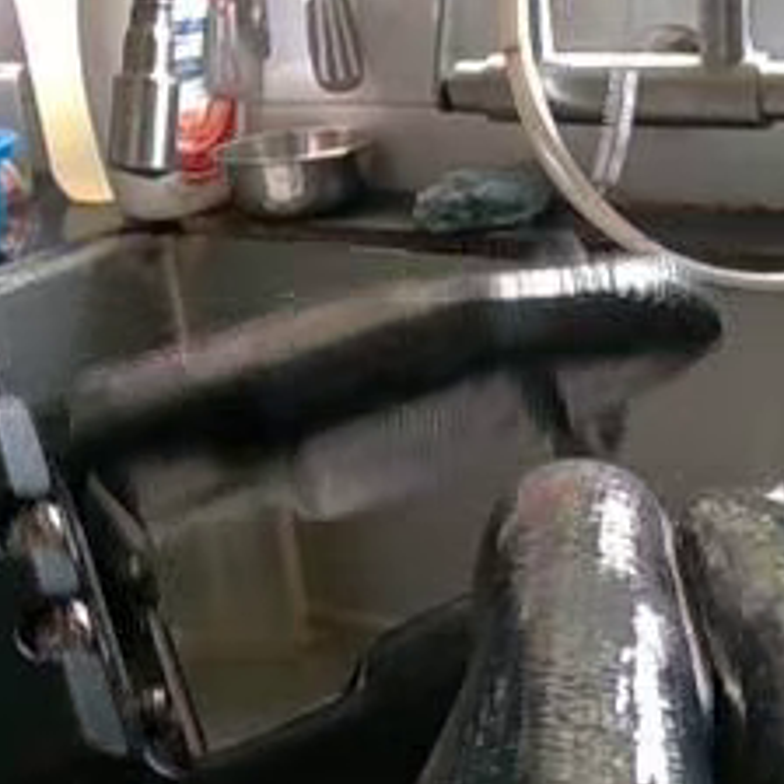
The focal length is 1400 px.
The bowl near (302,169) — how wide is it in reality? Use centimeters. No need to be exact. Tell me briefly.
The bowl near (302,169) has a width of 7 centimeters.
